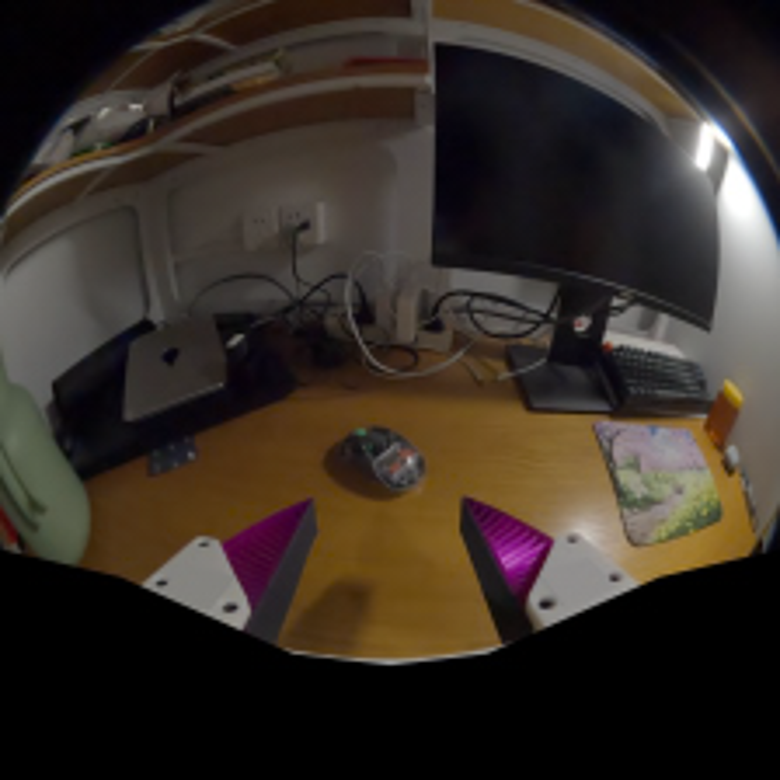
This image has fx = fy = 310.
> Whats the length of the mouse at column 384, row 457
Give it in centimetres.
8.4cm
> Find the distance between the mouse at column 384, row 457 and the camera. Give it in centimetres.
29.5cm
